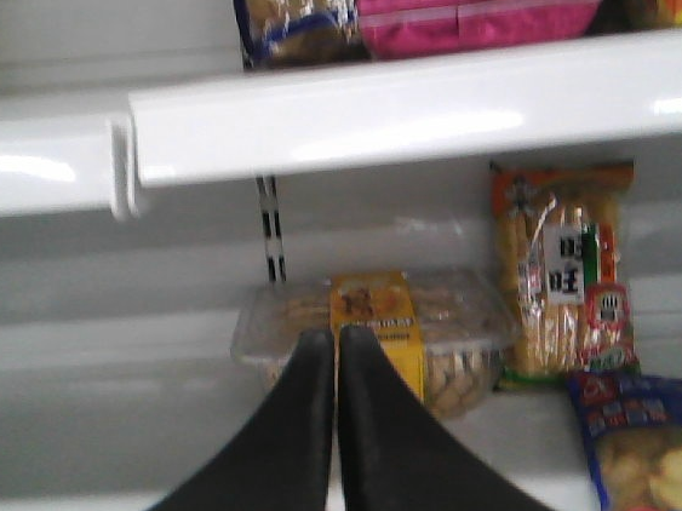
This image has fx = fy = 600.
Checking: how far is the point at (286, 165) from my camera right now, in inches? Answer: 8.6 in.
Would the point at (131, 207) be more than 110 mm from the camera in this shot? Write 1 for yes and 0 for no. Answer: 1
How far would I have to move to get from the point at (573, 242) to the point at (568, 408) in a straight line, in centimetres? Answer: 15.0 cm.
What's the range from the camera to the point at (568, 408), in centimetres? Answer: 54.6 cm.
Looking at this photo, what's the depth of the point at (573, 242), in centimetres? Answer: 55.7 cm.
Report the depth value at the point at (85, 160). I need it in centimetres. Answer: 23.3 cm.
